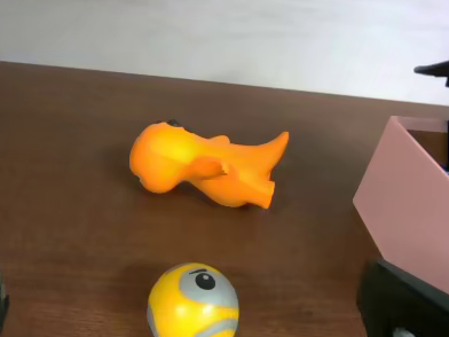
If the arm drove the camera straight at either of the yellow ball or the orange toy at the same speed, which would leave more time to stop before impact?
the orange toy
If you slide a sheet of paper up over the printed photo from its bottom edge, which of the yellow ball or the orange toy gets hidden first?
the yellow ball
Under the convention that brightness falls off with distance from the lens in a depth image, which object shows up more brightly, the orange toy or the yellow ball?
the yellow ball
